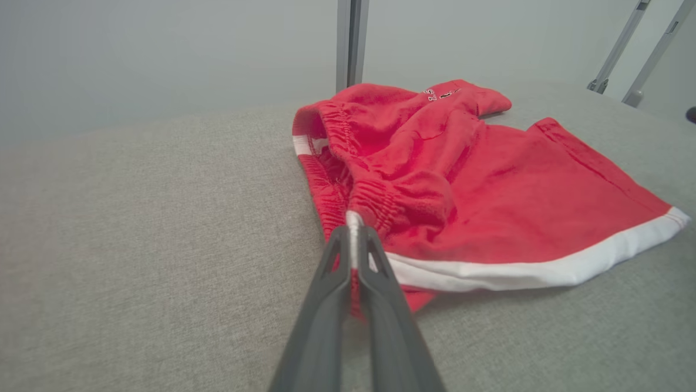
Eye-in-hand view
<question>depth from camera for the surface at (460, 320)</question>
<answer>Approximately 14.7 centimeters.</answer>
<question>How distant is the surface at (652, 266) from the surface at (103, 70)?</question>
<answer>Approximately 70.5 centimeters.</answer>
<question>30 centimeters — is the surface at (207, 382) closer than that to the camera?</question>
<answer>Yes.</answer>
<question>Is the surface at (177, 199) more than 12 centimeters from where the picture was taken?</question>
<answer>Yes.</answer>
